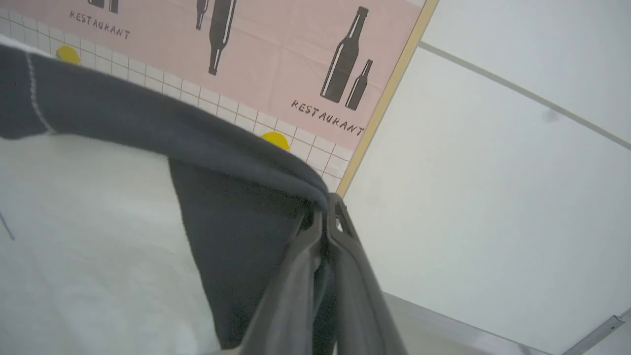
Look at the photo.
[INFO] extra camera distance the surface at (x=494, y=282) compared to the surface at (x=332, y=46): 19.1 centimeters.
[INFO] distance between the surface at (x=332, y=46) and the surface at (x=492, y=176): 49.0 centimeters.
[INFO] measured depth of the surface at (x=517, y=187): 60.4 centimeters.
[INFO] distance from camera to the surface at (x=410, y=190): 61.1 centimeters.
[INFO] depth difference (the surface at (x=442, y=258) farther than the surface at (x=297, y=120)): 10.3 centimeters.
